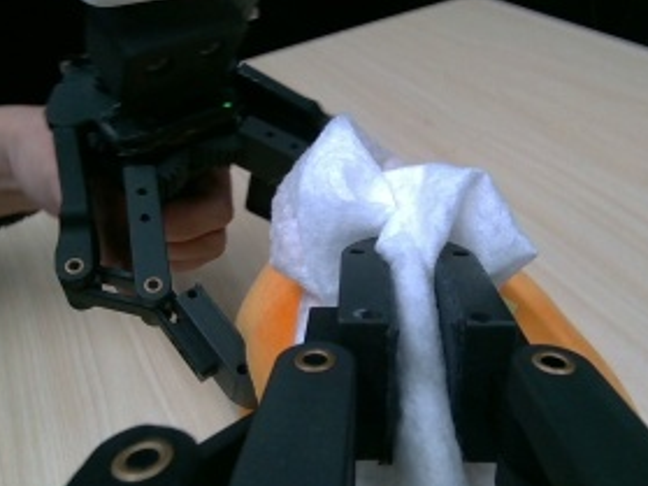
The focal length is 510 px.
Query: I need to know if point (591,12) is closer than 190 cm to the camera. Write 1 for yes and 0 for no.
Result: 1
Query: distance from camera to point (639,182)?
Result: Approximately 0.323 m
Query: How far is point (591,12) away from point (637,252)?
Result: Approximately 1.485 m
